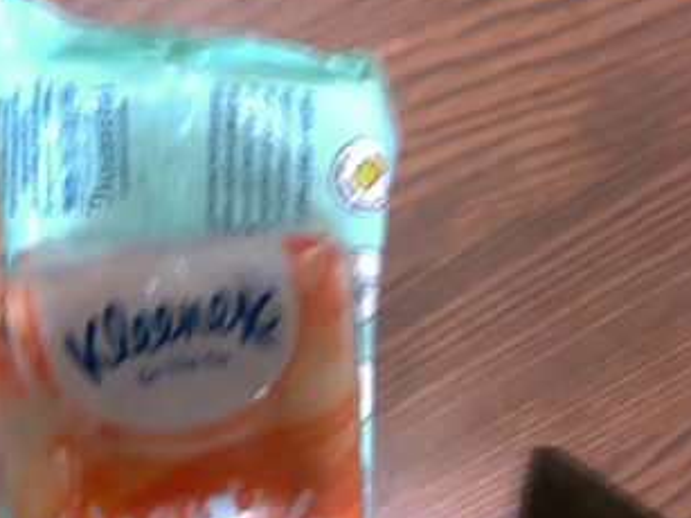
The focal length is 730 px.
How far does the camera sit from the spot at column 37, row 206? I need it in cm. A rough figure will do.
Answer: around 11 centimetres
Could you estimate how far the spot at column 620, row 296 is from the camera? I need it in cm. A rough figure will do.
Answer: around 27 centimetres
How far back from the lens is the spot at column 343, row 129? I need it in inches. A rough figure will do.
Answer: around 5 inches
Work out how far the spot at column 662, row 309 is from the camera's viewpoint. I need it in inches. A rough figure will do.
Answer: around 11 inches
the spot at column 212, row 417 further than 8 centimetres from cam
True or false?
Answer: true
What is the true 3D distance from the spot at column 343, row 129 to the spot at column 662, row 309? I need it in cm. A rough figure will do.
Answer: around 19 centimetres
